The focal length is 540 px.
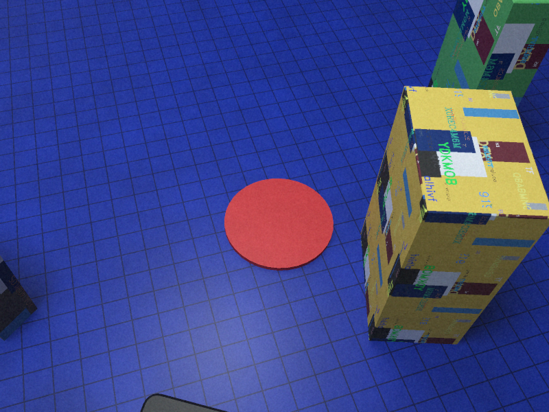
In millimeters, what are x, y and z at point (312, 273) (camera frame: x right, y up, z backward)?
(31, -55, -440)

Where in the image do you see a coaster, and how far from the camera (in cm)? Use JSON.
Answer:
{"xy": [278, 224], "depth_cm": 46.3}

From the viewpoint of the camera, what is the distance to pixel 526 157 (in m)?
0.300

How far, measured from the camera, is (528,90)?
0.583 meters

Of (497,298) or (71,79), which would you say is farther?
(71,79)

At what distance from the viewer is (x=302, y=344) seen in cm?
40.4

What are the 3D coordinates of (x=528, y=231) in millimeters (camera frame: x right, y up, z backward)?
(134, -14, -287)

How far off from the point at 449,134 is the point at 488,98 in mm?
43

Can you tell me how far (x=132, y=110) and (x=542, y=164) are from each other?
0.402 metres

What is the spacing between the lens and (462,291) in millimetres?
341

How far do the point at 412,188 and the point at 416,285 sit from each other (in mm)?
69

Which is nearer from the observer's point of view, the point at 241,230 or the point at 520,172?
the point at 520,172

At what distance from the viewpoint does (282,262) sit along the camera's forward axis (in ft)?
1.445

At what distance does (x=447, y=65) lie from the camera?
19.28 inches

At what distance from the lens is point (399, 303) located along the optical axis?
35.7cm

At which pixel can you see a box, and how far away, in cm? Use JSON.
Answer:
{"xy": [448, 213], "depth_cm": 27.6}

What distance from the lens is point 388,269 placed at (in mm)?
354

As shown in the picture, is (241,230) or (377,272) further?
(241,230)

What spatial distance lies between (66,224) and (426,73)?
40.1cm
